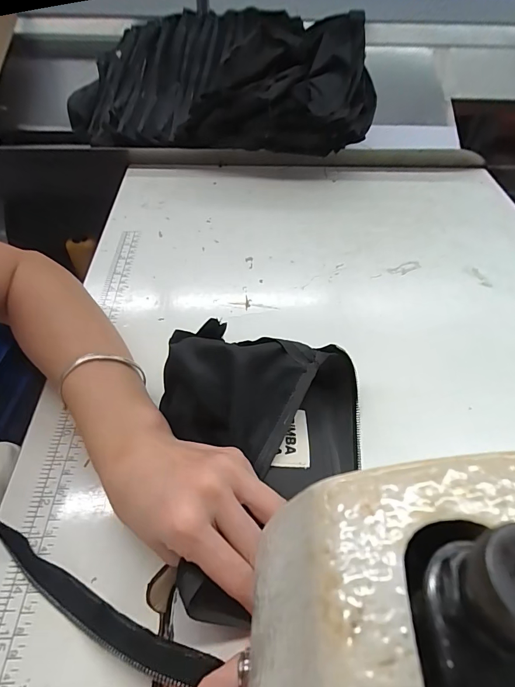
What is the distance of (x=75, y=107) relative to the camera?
2.130ft

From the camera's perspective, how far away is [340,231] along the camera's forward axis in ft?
1.521

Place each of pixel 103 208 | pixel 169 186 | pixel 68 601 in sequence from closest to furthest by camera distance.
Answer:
pixel 68 601, pixel 169 186, pixel 103 208

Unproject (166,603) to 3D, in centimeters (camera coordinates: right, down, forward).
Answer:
(-5.3, 15.0, 22.5)

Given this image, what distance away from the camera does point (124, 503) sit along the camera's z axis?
21.9 cm

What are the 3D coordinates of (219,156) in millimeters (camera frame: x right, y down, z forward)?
(-53, -265, 540)

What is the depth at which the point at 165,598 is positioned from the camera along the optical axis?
22.6cm

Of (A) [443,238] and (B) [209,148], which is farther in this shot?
(B) [209,148]

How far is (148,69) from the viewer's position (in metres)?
0.637

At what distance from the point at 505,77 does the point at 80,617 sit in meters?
1.202

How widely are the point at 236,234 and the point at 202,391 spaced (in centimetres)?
24.3

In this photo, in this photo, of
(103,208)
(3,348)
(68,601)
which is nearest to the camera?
(68,601)

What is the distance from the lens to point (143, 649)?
0.198 meters

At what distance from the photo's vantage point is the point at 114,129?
55.2cm

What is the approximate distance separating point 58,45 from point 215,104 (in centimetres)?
57.6

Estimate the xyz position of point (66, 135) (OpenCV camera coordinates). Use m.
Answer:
(-0.331, -0.360, 0.664)

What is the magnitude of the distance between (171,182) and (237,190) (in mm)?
93

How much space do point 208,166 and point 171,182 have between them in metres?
0.063

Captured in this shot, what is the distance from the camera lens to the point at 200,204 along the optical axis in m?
0.488

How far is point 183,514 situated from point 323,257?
331 millimetres

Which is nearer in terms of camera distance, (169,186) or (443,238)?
(443,238)

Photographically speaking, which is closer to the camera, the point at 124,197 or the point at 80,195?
the point at 124,197

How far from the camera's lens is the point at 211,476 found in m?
0.202
